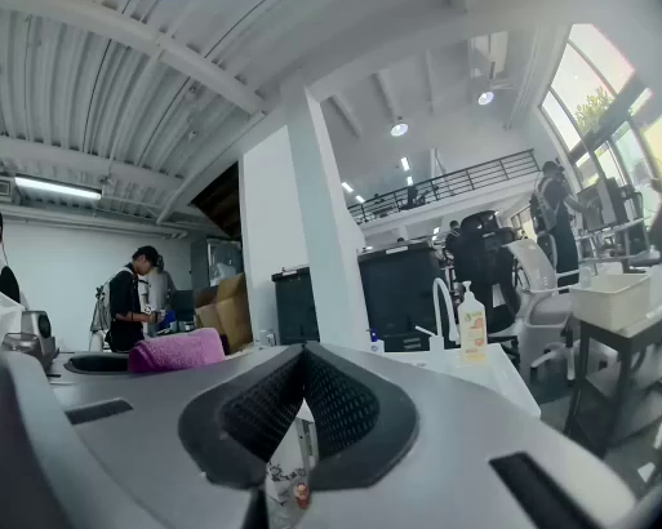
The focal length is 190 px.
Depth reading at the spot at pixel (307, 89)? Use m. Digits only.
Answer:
1.14
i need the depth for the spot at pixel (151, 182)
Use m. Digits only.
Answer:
1.73
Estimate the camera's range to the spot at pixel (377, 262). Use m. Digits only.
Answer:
1.23
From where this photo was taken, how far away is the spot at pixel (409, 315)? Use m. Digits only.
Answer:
1.17
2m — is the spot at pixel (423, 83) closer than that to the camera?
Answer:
Nope.
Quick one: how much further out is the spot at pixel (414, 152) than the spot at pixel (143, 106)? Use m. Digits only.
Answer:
4.02
